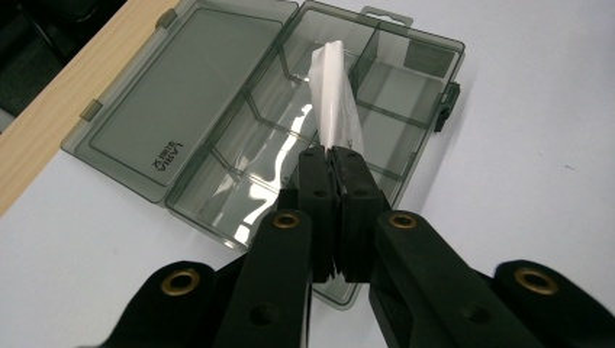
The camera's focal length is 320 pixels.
Q: Answer this for the image: the small white packet at 335,94 closer to the camera than the spot at 414,196? Return a boolean.
A: True
Q: Guess how far the smoky grey plastic compartment box at 240,187 is from the lens. Tell me briefly.
A: That's 239 mm.
Q: Tell me the distance from the viewpoint to the spot at 34,86. Tell me briefly.
A: Around 1201 mm.
